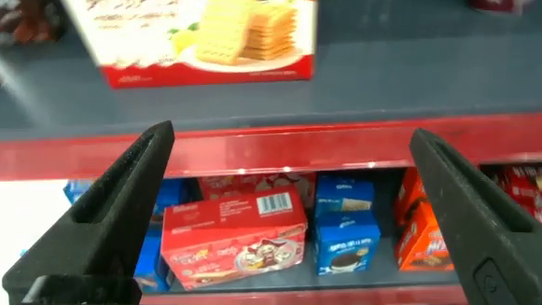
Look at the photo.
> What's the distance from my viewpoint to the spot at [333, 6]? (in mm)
Maybe 401 mm.
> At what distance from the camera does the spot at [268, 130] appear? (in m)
The camera is 0.249 m from the spot at [268, 130].
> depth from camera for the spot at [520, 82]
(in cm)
27.1 cm or so.
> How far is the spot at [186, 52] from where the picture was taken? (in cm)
About 26.7 cm from the camera.
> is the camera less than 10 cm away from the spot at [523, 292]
Yes
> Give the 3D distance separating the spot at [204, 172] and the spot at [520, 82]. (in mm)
Around 285 mm.
